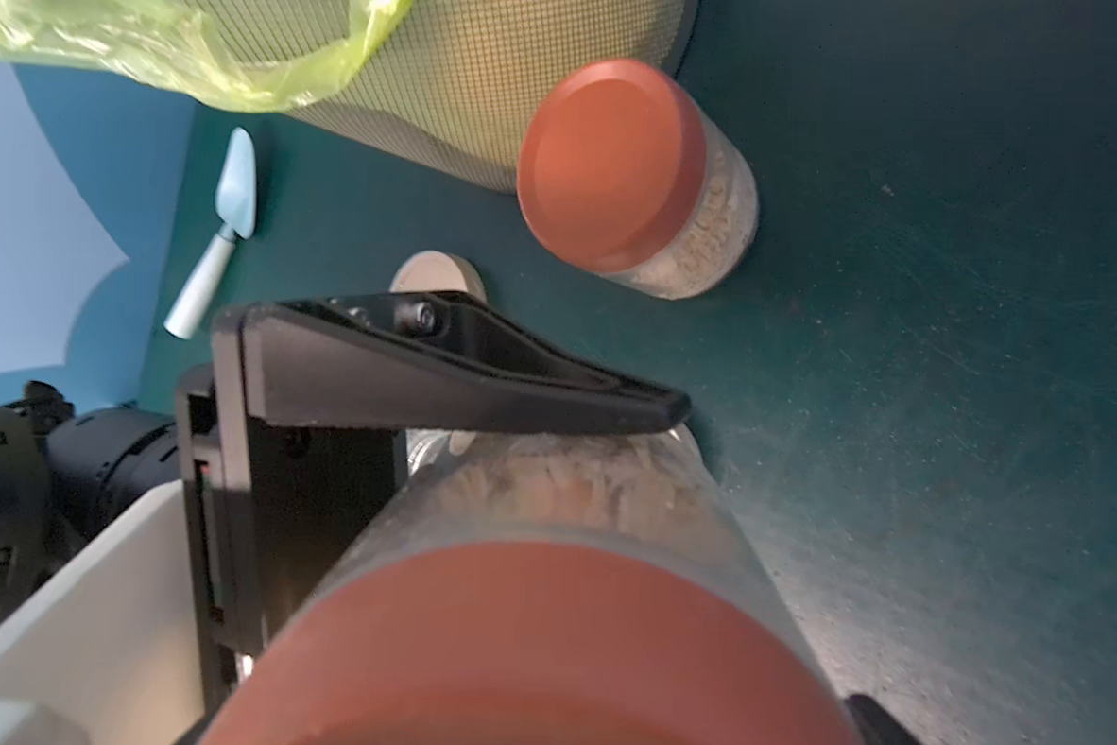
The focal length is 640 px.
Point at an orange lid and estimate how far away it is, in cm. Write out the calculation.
Location: (610, 153)
Edge pixels: (545, 99), (678, 232)
Size in pixels = √((678 − 545)² + (232 − 99)²) = 188 px
Actual size ≈ 8.3 cm
Distance from the camera = focal length × actual size / size in pixels = 640 × 8.3 / 188 = 28.3 cm
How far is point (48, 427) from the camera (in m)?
0.195
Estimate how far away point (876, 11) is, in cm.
30.9
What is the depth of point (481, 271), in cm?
44.2
